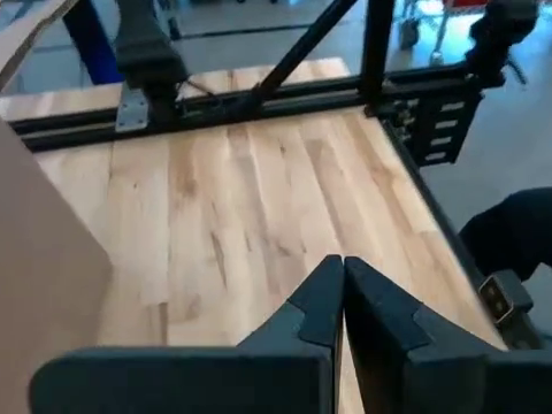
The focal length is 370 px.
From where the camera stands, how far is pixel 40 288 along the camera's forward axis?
1.161ft

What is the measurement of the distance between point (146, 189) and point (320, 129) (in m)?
0.309

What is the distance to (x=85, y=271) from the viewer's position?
434 millimetres

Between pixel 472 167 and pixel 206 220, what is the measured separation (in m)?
1.440

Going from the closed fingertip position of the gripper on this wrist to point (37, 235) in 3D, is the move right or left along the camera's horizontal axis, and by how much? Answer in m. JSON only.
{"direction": "left", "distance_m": 0.235}

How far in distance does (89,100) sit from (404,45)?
2.011 metres

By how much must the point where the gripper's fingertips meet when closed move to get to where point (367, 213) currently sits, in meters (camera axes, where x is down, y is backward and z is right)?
(-0.011, -0.426, 0.113)

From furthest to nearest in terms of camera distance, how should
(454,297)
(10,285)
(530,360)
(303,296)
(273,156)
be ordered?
(273,156)
(454,297)
(10,285)
(303,296)
(530,360)

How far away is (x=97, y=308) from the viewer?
1.480 ft

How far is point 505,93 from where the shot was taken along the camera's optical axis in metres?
1.961

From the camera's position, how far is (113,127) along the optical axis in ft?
2.160

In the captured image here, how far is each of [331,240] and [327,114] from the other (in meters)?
0.291

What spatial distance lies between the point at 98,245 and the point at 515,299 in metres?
0.479

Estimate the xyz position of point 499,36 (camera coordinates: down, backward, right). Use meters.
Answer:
(-0.290, -0.593, 0.378)

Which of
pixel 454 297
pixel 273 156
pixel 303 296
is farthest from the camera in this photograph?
pixel 273 156

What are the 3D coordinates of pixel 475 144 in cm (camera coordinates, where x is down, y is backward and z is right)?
(-30.0, -168.9, 95.2)

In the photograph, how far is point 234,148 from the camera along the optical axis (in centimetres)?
64.5

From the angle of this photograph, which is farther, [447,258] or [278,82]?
[278,82]

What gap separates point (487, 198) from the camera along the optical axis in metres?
1.458

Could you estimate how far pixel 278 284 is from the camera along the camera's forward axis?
474 millimetres

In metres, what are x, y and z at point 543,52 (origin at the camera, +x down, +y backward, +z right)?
(-1.019, -2.270, 1.755)

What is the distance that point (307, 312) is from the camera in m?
0.069

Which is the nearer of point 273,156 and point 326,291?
point 326,291

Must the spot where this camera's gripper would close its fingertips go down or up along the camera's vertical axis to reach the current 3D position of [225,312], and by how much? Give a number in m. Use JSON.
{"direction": "down", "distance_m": 0.107}

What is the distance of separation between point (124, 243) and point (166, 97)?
0.814 feet

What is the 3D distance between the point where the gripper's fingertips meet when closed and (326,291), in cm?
3.1

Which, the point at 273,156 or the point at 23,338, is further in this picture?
the point at 273,156
